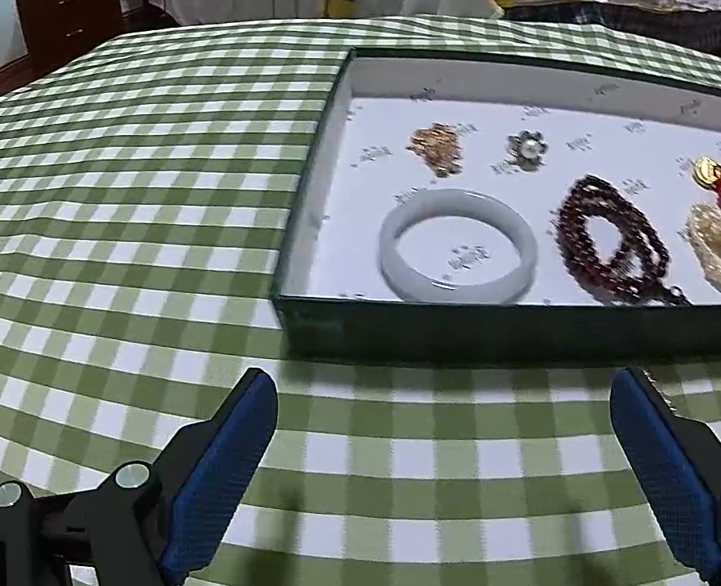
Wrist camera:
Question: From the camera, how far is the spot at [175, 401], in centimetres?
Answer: 17.2 cm

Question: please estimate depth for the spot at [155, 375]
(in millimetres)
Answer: 180 mm

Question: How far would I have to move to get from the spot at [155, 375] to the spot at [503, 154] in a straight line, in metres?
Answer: 0.212 m

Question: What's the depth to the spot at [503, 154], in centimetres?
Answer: 26.0 cm

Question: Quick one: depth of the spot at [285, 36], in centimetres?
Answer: 38.8 cm

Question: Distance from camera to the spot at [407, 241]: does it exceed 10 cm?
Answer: Yes

